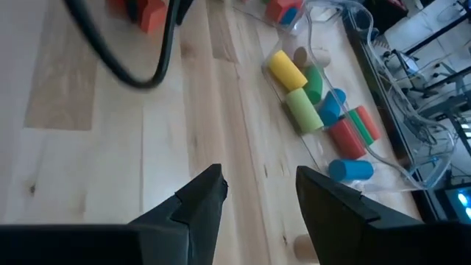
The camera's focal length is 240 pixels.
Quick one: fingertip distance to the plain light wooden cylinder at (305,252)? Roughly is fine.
19 cm
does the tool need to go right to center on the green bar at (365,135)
Yep
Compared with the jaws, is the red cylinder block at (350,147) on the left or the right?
Right
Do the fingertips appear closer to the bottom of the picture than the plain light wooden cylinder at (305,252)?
Nope
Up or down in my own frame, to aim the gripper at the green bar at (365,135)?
Down
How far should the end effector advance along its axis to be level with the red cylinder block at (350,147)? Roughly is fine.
23 cm
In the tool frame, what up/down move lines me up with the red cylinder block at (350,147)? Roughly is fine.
9 cm down
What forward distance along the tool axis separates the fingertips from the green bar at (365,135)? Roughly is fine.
25 cm
